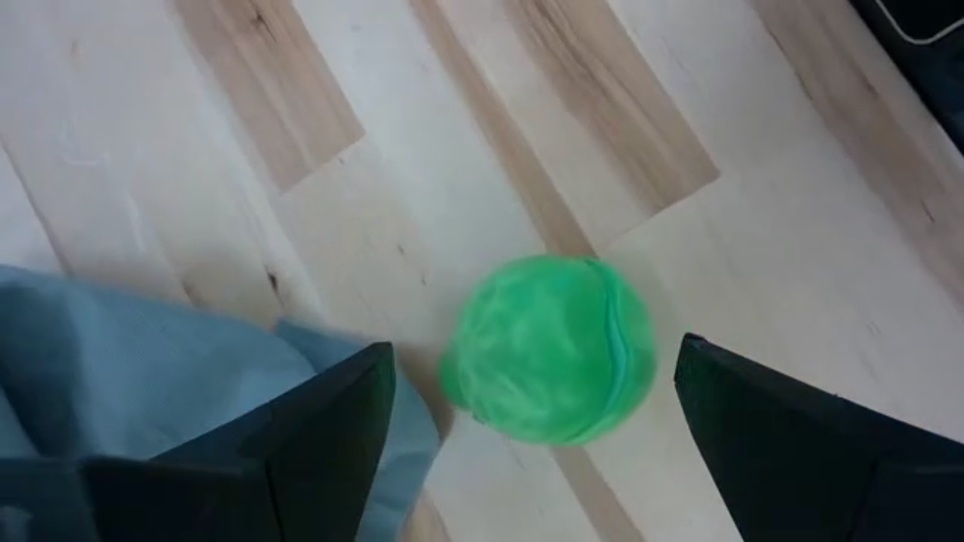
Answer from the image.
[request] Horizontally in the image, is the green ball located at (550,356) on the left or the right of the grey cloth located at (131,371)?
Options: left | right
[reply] right
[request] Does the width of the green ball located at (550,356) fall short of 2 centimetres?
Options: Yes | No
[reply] No
